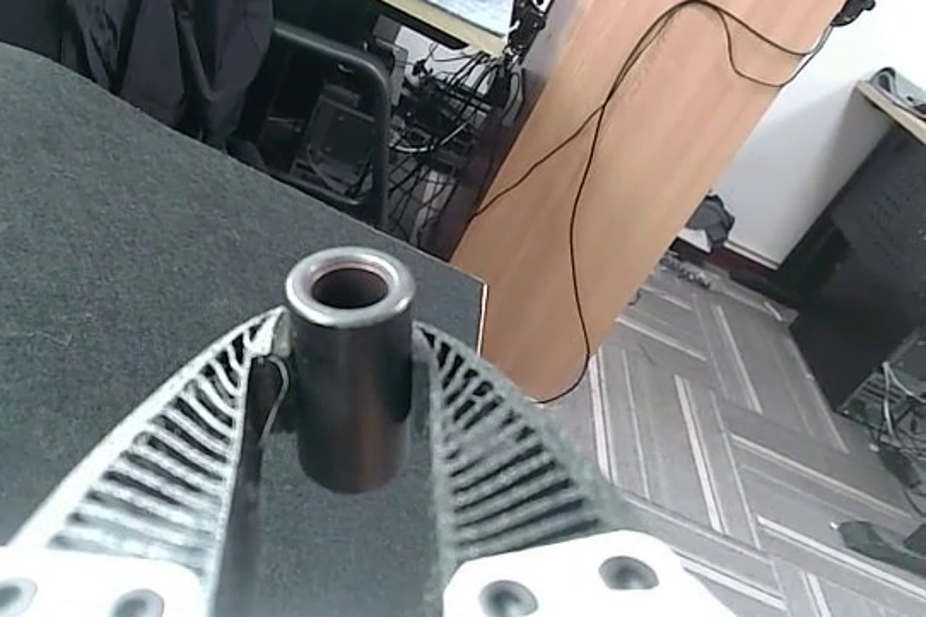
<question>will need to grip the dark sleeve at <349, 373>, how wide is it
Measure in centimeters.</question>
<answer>roughly 1.9 cm</answer>
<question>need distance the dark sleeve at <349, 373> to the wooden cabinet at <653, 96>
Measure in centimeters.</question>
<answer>~134.9 cm</answer>
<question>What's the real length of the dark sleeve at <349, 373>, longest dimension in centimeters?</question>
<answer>Around 4.3 cm long.</answer>
